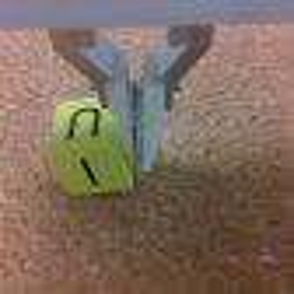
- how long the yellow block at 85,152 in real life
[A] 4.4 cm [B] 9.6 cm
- [A] 4.4 cm
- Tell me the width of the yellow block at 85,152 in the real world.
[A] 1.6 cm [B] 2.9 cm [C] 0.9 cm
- [B] 2.9 cm
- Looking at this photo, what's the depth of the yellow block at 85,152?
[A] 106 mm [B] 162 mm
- [B] 162 mm
